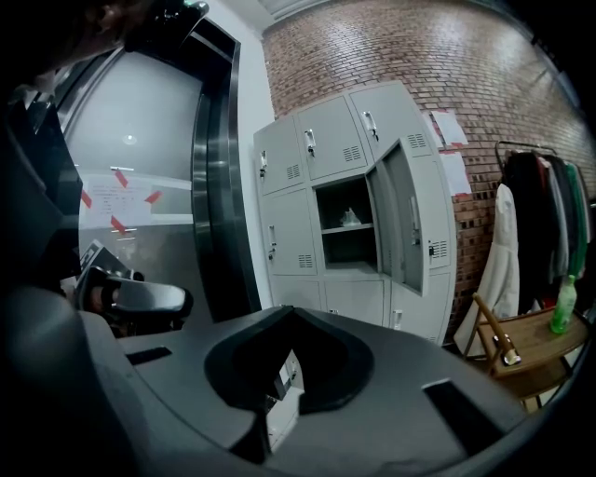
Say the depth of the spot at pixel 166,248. Roughly 53.5 centimetres.
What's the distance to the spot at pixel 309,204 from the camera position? Depth: 65.3 centimetres.
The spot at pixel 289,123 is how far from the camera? That's 65.8 centimetres.
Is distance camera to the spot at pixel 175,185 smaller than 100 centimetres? Yes.
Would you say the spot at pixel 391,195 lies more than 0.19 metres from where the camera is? Yes.
